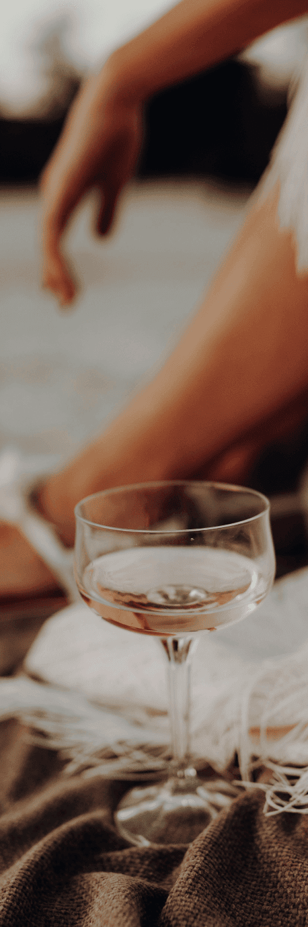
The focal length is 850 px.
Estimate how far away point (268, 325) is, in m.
0.483
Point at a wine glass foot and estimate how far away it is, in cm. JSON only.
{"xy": [171, 810], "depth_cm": 39.3}
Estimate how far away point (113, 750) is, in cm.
43.7
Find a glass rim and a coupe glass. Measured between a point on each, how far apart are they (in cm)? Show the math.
Glass rim: at (171, 483), depth: about 41.5 cm
Coupe glass: at (175, 602), depth: about 37.6 cm
Offset in the image plane: about 5.2 cm
Depth offset = 41.5 - 37.6 = 3.9 cm
Total distance = sqrt(offset in the image plane^2 + depth offset^2) = sqrt(5.2^2 + 3.9^2) = 6.5 cm
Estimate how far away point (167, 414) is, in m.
0.531
